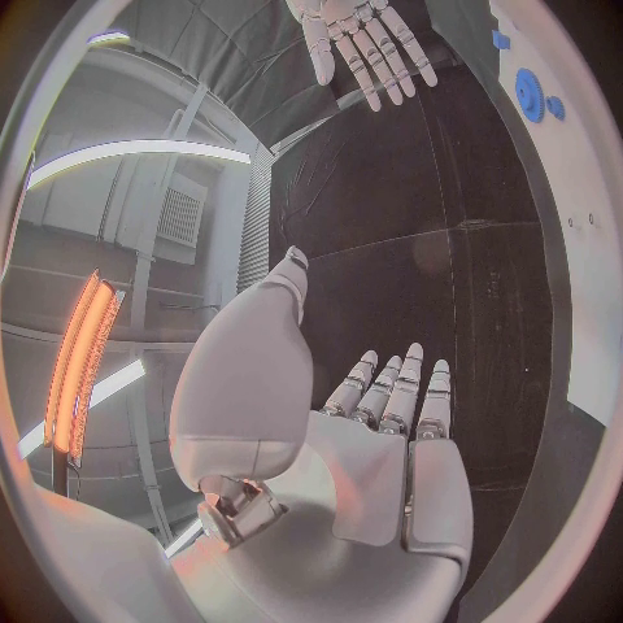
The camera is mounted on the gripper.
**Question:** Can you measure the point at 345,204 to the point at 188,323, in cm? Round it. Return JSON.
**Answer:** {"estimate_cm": 177}

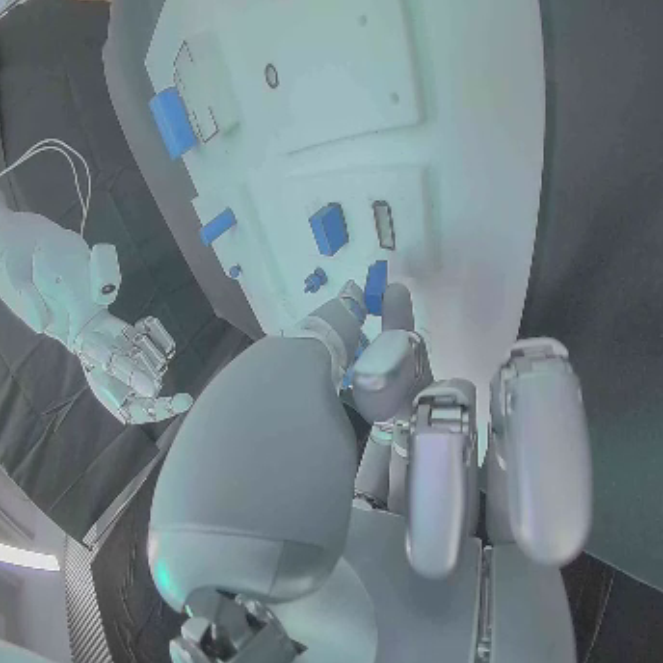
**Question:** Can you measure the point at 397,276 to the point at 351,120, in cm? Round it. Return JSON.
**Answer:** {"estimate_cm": 8}

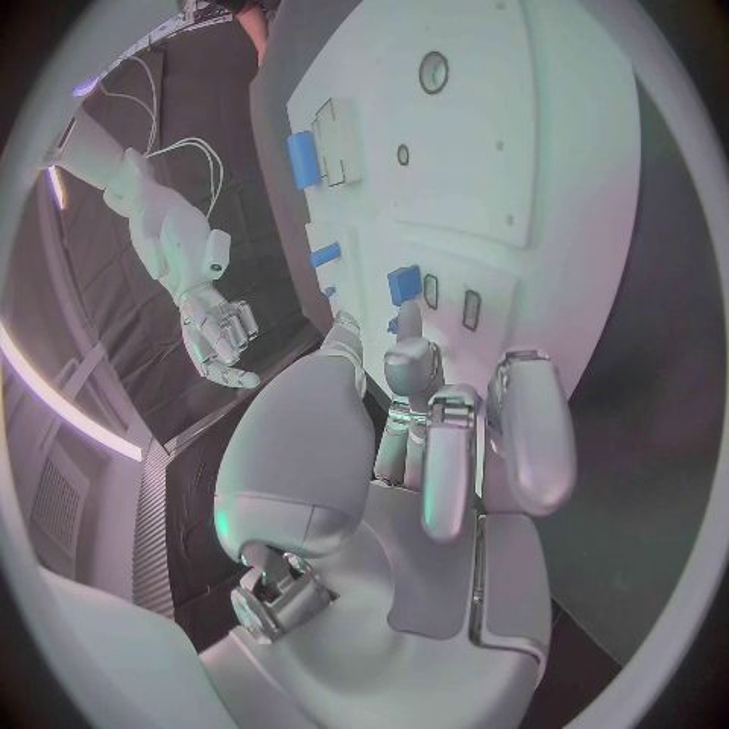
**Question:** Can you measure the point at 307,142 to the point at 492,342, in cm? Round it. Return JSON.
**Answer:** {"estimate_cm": 27}

